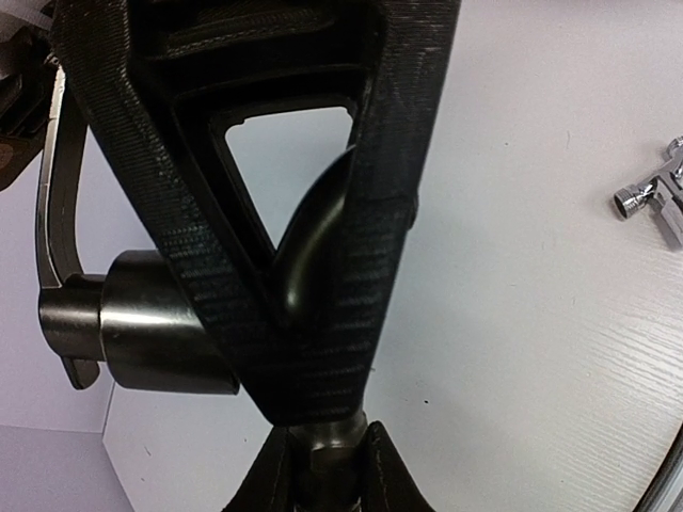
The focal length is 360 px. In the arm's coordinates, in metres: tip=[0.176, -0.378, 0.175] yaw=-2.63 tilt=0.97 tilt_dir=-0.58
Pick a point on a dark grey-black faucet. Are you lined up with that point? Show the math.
Dark grey-black faucet: pixel (161, 336)
Going straight down, the gripper lands at: (473, 398)
Gap right in the image ≈ -0.009 m
Gap up in the image ≈ 0.022 m
Image right, in the arm's axes = (cos(yaw), sin(yaw)) = (cos(-2.63), sin(-2.63)) = (-0.872, -0.490)
Image up, in the arm's axes = (-sin(yaw), cos(yaw)) = (0.490, -0.872)
Move = gap right × image right + gap up × image up = -0.009 × (-0.872, -0.490) + 0.022 × (0.490, -0.872) = (0.019, -0.015) m
Target = tip + move = (0.176, -0.378) + (0.019, -0.015) = (0.195, -0.393) m
Length of the move = √(0.019² + (-0.015)²) = 0.024 m
Lined up (within 0.02 m)? 0.024 ≥ 0.02, so no
